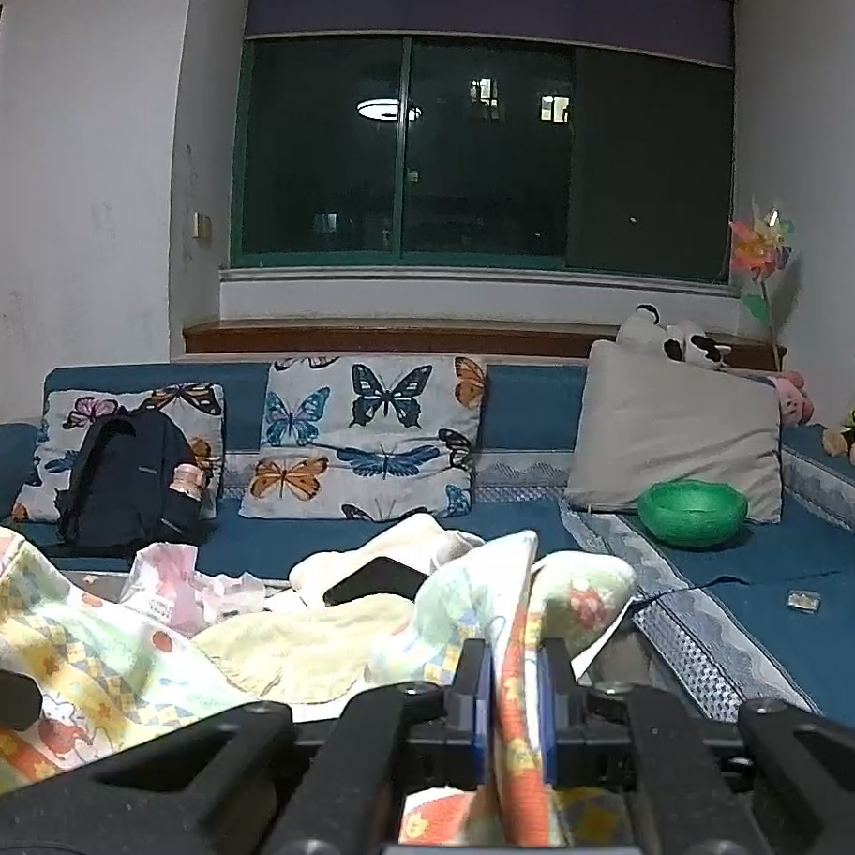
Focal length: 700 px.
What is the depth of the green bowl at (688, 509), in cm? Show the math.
Actual size ≈ 26.8 cm
Edges: (636, 515), (746, 515)
Apparent size = 746 - 636 = 110 px
Depth = focal length · actual size / apparent size = 700 · 26.8 / 110 = 170.5 cm
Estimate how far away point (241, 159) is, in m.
2.42
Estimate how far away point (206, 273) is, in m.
2.24
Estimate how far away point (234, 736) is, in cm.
7.8
